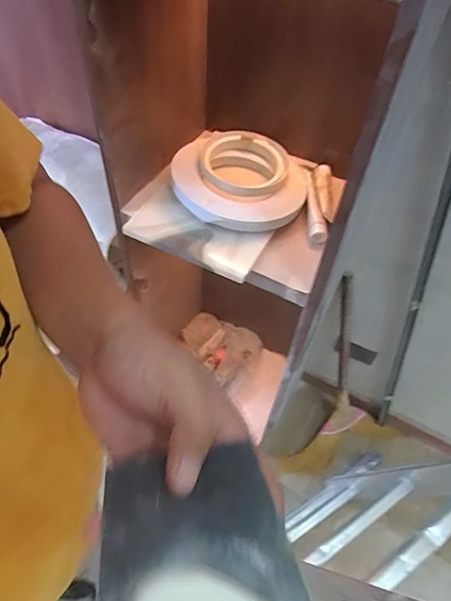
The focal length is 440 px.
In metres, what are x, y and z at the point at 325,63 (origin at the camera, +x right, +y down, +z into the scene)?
(0.174, -0.412, 0.765)

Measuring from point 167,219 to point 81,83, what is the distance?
1.903 ft

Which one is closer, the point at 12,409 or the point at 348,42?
the point at 12,409

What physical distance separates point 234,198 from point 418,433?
41.98 inches

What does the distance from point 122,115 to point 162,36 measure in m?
0.162

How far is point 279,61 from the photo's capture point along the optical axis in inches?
33.69

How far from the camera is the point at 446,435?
4.503 ft

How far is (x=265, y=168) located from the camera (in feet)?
3.034

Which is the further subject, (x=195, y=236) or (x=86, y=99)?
(x=86, y=99)

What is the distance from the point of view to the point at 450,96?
2.477 feet

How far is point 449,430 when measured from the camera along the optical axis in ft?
4.439

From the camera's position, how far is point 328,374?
144.6cm

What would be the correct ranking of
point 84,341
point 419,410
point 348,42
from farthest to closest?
point 419,410 → point 348,42 → point 84,341

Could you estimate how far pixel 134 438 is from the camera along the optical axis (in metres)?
0.266

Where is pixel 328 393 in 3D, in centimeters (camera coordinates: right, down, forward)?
(36.5, 33.0, 156.1)

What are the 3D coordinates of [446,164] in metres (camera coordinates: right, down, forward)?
(0.432, -0.266, 0.858)

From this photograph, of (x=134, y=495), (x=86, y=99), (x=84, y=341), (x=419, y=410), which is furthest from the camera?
(x=419, y=410)

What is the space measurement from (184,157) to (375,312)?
2.156 feet

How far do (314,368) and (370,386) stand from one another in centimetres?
18.2

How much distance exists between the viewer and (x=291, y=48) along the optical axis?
2.647ft

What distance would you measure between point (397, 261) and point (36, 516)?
0.960 metres

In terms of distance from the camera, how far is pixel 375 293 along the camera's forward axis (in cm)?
113.5
